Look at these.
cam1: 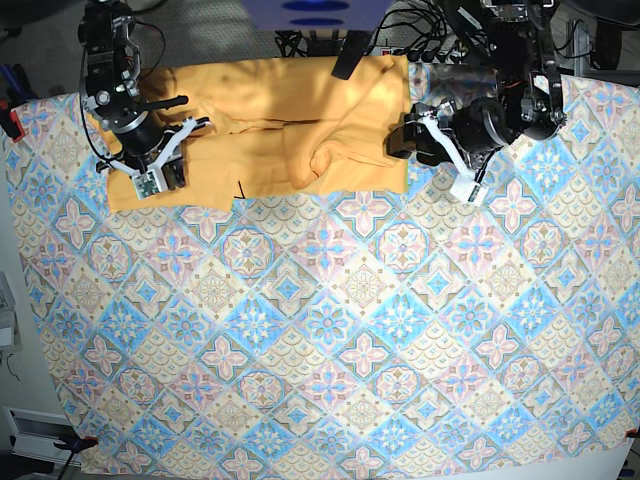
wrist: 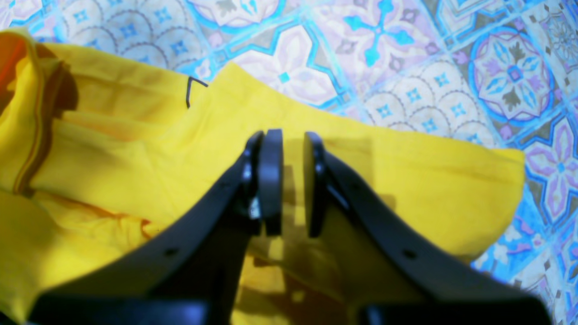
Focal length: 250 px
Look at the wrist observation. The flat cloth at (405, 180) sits 0.159 m from the camera.
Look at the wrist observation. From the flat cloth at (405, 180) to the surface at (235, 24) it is 0.172 m.
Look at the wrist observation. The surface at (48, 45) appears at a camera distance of 0.168 m.
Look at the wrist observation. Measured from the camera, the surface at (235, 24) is 0.195 m away.
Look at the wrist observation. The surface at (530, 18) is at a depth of 0.221 m.
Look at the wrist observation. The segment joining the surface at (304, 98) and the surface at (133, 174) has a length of 0.133 m.
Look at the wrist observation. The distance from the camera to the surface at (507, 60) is 0.214 m.
